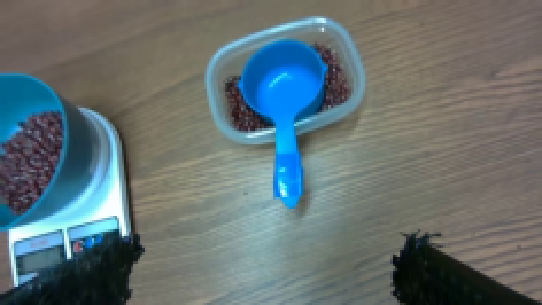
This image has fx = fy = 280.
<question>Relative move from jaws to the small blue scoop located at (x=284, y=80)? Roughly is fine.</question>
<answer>right: 2 cm / up: 1 cm / forward: 26 cm</answer>
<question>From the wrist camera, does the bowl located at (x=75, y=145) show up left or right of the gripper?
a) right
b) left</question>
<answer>b) left</answer>
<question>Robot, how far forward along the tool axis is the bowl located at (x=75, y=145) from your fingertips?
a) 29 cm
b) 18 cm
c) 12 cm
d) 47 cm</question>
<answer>b) 18 cm</answer>
